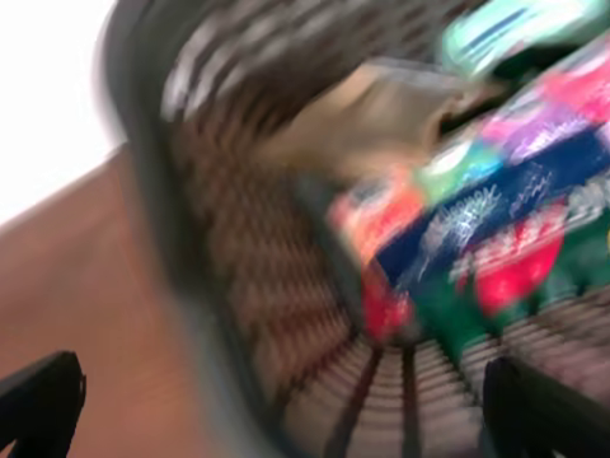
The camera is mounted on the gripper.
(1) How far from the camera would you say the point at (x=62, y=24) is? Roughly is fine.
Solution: The point at (x=62, y=24) sits 34 centimetres from the camera.
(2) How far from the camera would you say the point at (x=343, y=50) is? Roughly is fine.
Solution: The point at (x=343, y=50) sits 33 centimetres from the camera.
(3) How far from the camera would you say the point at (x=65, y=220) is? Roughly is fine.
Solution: The point at (x=65, y=220) sits 55 centimetres from the camera.
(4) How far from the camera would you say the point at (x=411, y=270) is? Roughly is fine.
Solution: The point at (x=411, y=270) sits 28 centimetres from the camera.
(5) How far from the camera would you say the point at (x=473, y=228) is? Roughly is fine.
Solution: The point at (x=473, y=228) sits 27 centimetres from the camera.
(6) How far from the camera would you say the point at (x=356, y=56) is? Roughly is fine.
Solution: The point at (x=356, y=56) sits 34 centimetres from the camera.
